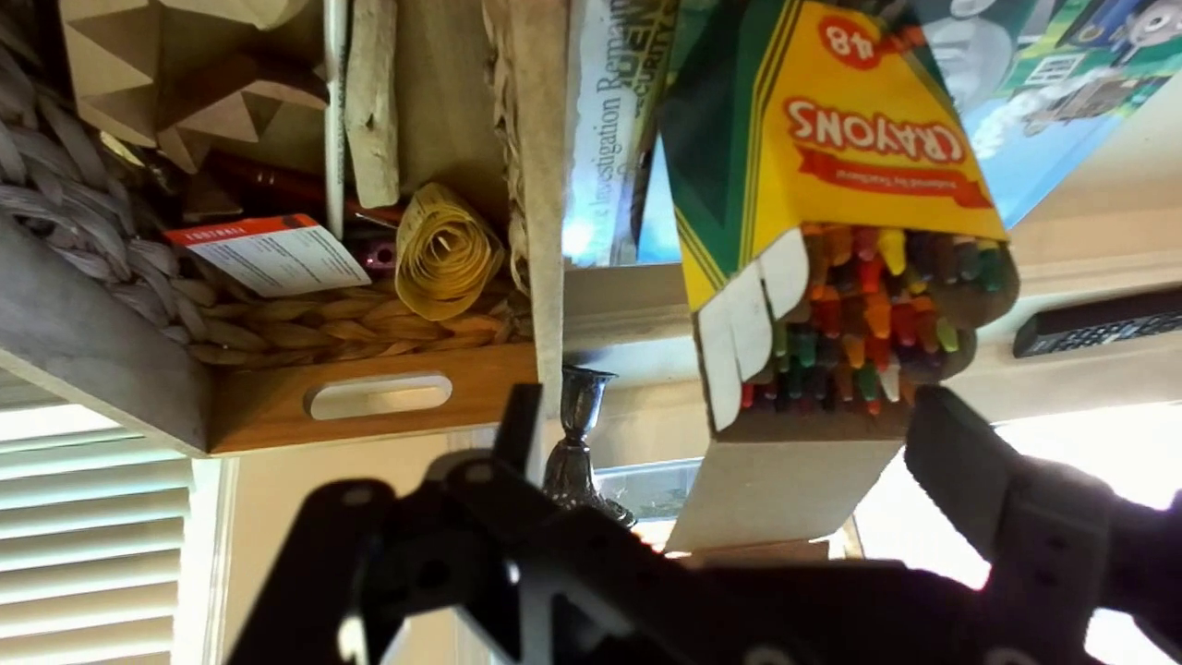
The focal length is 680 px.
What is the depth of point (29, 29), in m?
0.232
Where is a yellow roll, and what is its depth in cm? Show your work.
Pixel: (448, 259)
Edge pixels: (402, 301), (474, 210)
Size in the image = √((474 - 402)² + (301 - 210)²) = 116 px
Real size ≈ 6.1 cm
Distance from the camera = focal length · real size / size in the image = 680 · 6.1 / 116 = 35.8 cm
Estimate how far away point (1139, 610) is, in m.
0.114
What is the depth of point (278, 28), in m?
0.246
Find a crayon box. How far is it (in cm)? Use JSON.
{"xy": [845, 198], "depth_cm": 18.1}
